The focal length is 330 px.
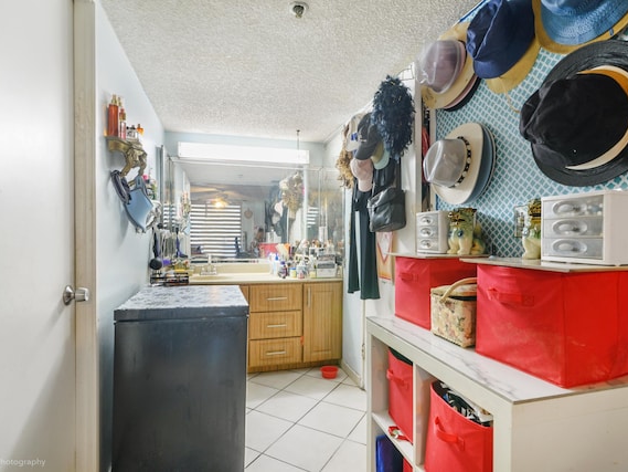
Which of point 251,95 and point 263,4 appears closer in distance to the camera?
point 263,4

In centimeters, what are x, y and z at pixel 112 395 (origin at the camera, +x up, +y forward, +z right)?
(-86, 181, -109)

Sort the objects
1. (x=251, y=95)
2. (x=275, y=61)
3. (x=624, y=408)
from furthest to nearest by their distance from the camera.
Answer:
(x=251, y=95) > (x=275, y=61) > (x=624, y=408)

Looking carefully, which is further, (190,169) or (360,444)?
(190,169)

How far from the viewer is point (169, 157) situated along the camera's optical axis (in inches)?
135

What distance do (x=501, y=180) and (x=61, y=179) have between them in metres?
1.82

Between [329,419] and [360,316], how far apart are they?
2.73 ft

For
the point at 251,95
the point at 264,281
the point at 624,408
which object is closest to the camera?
the point at 624,408

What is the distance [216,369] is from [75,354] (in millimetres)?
617

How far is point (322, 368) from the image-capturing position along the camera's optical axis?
317cm

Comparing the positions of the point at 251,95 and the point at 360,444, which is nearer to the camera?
the point at 360,444

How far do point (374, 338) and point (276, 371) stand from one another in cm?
194

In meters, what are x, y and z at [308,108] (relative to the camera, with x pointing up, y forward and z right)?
(1.08, 2.85, -0.05)

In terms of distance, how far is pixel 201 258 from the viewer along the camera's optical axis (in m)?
3.60

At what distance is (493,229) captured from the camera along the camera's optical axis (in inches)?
58.9

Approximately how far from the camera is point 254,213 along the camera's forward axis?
3.74 m

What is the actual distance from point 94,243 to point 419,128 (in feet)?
5.78

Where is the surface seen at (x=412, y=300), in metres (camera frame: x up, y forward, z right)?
(-0.30, 1.55, 0.46)

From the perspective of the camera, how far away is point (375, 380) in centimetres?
161

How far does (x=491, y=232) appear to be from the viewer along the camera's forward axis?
4.95 ft

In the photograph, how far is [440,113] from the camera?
1.85m

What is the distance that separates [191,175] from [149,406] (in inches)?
99.2

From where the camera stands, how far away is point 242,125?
10.8 ft
